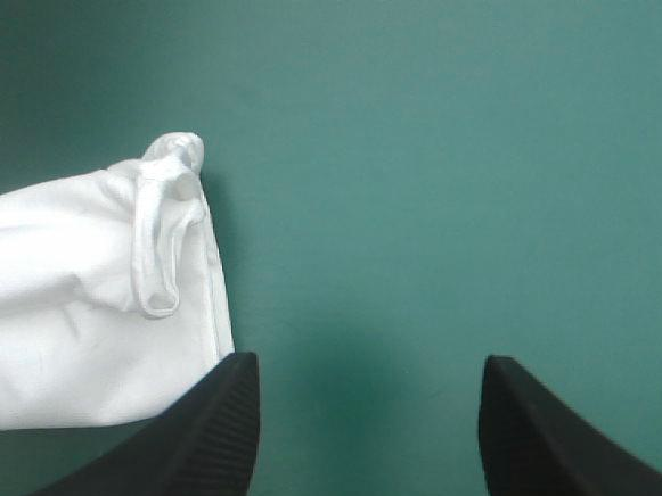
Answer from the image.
| finger-to-white fabric @ (115, 321) gap | 7.7 inches. |
